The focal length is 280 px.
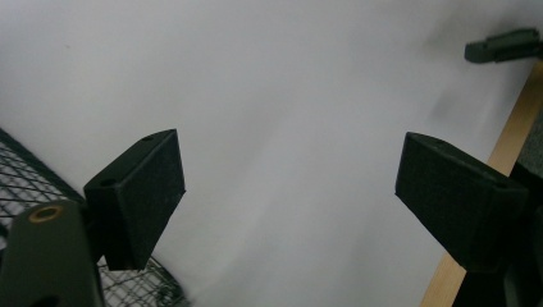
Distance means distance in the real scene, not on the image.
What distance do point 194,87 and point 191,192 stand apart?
0.095 meters

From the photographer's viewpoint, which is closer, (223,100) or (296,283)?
(296,283)

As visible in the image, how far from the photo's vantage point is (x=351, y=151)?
0.785ft

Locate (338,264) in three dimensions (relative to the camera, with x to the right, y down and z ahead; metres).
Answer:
(0.051, 0.085, 0.212)

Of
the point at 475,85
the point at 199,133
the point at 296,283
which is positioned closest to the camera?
the point at 296,283

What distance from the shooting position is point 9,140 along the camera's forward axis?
22.7cm

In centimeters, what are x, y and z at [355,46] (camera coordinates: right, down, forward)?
(8.2, -10.5, 27.2)

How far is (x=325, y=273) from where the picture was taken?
21.0 centimetres

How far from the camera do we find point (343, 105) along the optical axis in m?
0.252

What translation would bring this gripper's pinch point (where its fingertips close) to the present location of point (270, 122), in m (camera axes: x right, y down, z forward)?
(-0.005, -0.023, 0.136)

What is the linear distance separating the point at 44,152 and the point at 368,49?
30.2cm

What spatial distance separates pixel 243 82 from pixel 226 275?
163 millimetres

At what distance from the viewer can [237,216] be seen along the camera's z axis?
21.8 centimetres

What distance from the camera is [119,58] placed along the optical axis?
255mm

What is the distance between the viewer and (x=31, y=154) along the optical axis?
224 millimetres

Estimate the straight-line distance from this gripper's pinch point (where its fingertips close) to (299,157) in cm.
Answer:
12.9

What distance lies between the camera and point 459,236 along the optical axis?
0.255ft

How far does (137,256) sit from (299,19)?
0.881 ft

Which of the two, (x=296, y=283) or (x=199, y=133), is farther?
(x=199, y=133)

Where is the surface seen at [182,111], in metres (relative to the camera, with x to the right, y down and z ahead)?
(-0.078, -0.037, 0.242)

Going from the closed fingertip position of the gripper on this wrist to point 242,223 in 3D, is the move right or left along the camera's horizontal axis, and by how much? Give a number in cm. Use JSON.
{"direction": "left", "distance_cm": 2.7}

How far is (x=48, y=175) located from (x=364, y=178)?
25.6 cm

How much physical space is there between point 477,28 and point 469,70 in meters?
0.056

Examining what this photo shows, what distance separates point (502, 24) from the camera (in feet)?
0.960

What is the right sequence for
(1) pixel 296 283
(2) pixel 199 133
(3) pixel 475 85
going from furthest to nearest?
1. (3) pixel 475 85
2. (2) pixel 199 133
3. (1) pixel 296 283

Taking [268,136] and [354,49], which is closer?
[268,136]

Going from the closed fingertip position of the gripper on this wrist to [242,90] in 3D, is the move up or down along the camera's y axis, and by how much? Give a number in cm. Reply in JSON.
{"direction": "up", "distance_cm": 5.3}
